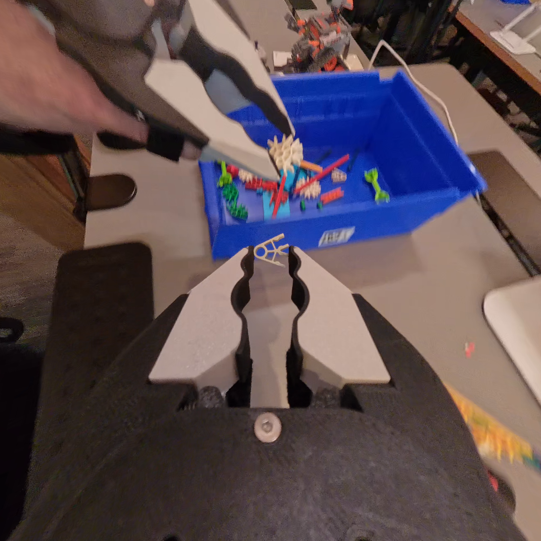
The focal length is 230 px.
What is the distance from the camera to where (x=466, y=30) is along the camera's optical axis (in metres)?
1.51

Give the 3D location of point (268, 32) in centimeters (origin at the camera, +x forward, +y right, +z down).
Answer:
(81.1, -0.8, -84.9)

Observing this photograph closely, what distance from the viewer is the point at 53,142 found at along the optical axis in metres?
0.21

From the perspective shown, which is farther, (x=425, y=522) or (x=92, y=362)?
(x=92, y=362)

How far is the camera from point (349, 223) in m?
0.25

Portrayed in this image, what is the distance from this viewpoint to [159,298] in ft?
0.90

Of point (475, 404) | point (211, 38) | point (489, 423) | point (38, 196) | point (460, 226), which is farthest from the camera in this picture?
point (38, 196)

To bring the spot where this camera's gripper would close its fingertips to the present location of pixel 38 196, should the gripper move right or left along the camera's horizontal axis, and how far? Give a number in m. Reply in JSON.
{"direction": "left", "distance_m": 0.494}

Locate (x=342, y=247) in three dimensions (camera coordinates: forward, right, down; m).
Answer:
(0.317, 0.101, -0.032)

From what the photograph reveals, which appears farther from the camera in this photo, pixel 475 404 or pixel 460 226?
pixel 460 226

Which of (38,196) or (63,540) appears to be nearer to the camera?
(63,540)

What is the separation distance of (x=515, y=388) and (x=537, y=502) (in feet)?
0.32

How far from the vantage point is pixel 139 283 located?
263mm

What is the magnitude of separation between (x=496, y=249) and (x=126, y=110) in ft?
1.51

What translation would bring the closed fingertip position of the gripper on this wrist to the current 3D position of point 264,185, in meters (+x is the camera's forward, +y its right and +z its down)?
(0.185, -0.009, -0.112)

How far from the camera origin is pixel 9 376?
313 mm

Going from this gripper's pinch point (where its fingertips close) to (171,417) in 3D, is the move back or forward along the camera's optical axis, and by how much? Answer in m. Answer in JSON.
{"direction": "back", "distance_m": 0.101}

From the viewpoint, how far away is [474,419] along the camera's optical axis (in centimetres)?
18.9

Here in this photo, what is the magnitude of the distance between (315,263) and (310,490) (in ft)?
0.28

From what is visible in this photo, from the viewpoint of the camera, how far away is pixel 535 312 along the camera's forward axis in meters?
0.29

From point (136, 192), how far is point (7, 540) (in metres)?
0.37

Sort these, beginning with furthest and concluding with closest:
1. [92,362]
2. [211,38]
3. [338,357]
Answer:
[92,362]
[211,38]
[338,357]

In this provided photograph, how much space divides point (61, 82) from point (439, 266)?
40.8 centimetres

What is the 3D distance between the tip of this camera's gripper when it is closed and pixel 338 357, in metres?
0.10

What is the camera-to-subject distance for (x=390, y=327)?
0.08 meters

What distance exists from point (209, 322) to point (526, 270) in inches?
17.87

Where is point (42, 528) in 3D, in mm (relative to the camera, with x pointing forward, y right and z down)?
(39, -40, 45)
